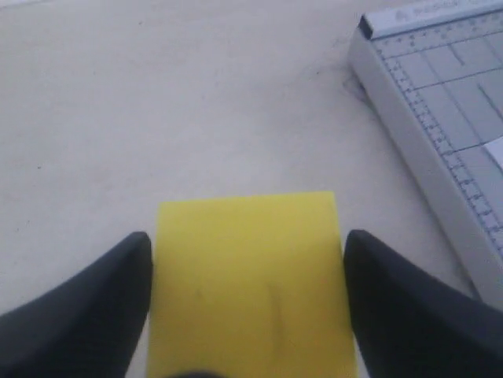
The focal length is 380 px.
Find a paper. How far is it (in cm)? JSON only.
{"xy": [250, 302], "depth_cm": 11.2}
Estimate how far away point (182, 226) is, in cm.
12.1
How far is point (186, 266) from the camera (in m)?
0.117
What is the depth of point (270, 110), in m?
0.297
